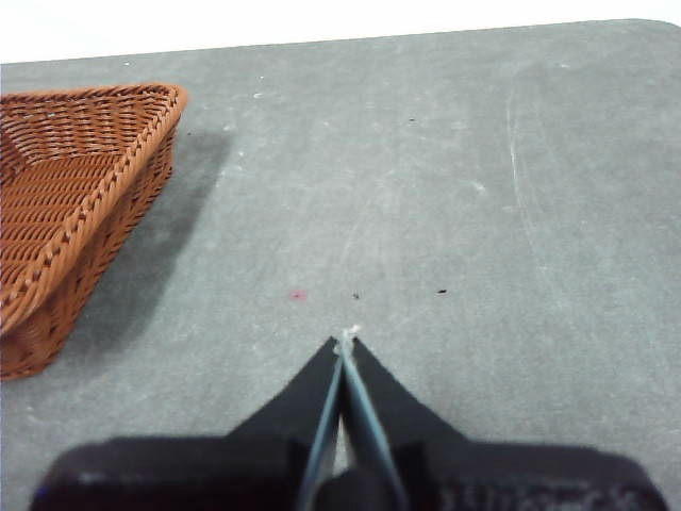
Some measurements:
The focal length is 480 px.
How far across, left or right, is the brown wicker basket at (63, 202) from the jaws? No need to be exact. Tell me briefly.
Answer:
Best guess: 9 inches to the left.
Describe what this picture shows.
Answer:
A robot gripper points out over a worn grey surface with a few small marks, and part of a brown woven basket is visible on the left.
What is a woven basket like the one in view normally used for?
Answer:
Holding or carrying things
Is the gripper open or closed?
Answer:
The gripper looks closed, with its two finger tips meeting.
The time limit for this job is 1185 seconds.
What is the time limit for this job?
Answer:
1185 seconds
